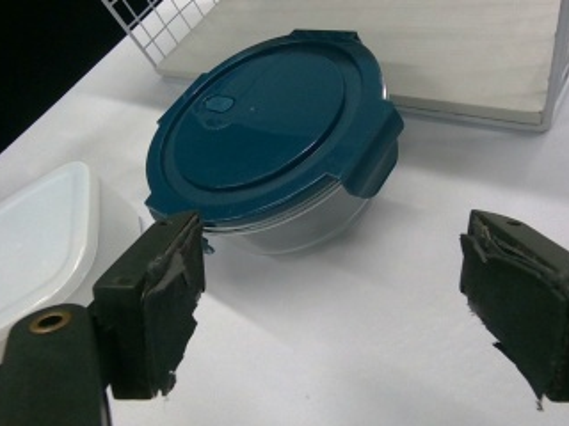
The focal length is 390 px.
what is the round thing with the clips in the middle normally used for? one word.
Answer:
storage
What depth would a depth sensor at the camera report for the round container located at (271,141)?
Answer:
roughly 20.1 cm
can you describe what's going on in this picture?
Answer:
a clear round container with a dark teal clip-on lid sits on a white surface between two worn black gripper fingers. there's a white item with rounded corners at the left edge, and a white wire rack or basket with a pale flat base sits behind.
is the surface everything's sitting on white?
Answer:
yes, the surface is white.
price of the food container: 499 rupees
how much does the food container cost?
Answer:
499 rupees
